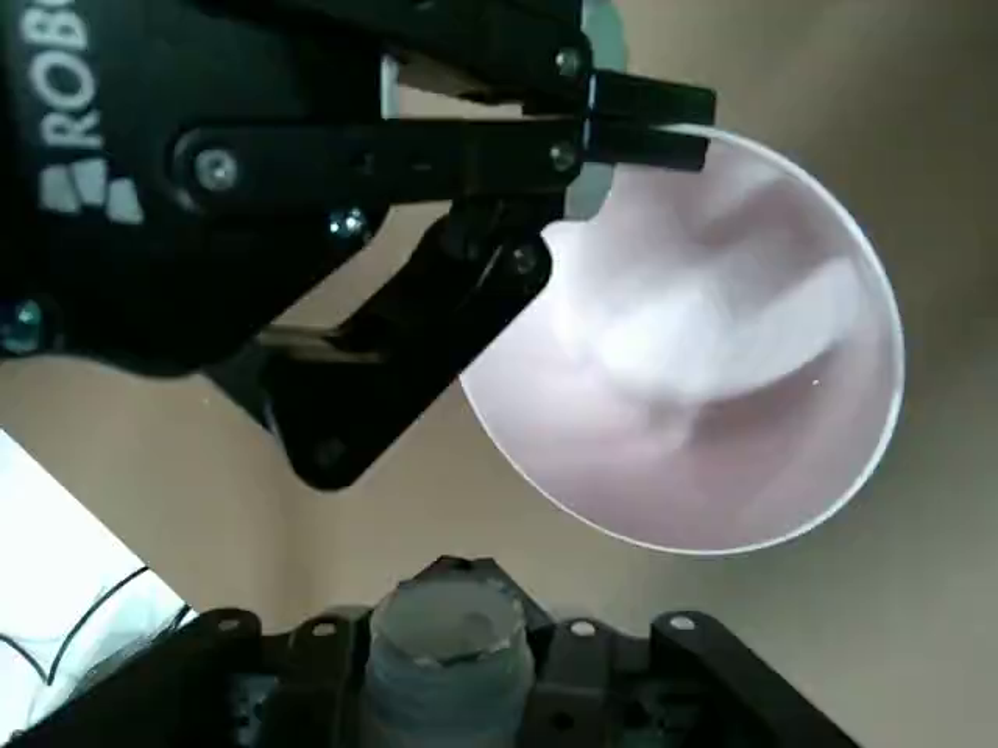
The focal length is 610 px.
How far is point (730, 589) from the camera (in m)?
0.371
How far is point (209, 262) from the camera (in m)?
0.085
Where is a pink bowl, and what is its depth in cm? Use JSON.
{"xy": [697, 385], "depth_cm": 21.4}
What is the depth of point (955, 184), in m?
0.300
